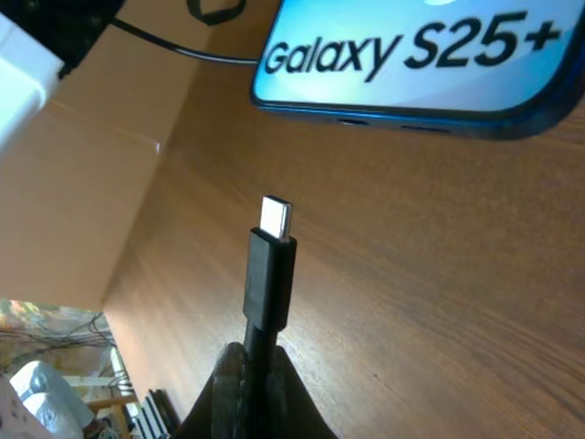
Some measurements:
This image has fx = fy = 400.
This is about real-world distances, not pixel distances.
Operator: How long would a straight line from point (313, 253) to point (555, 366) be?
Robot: 23.9 centimeters
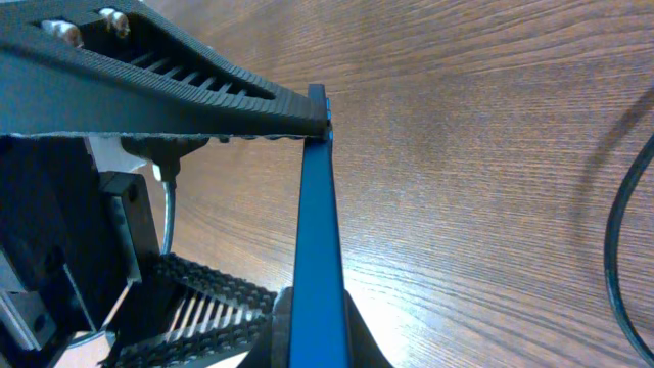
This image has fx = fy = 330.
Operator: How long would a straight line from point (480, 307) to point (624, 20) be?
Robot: 16.4 centimeters
